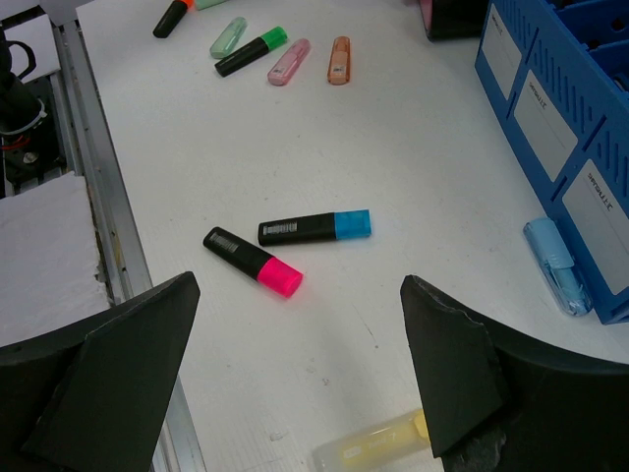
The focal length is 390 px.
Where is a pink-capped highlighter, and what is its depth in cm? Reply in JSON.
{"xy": [282, 71], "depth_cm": 47.7}
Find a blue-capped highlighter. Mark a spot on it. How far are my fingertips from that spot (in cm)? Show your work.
Where the fingertips would meet: pixel (298, 284), depth ~ 14.9 cm
Blue-capped highlighter: pixel (555, 261), depth ~ 30.6 cm
Forward = object depth - fingertip depth = 30.6 - 14.9 = 15.7 cm
Right of the fingertips ~ 20.0 cm
Down from the fingertips ~ -0.1 cm
Straight-line distance = sqrt(forward**2 + right**2 + down**2) = sqrt(15.7**2 + 20.0**2 + (-0.1)**2) = 25.4 cm
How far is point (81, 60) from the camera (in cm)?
60.3
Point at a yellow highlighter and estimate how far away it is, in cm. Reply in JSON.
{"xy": [378, 444], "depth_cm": 26.0}
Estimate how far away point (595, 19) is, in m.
0.296
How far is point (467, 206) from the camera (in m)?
0.356
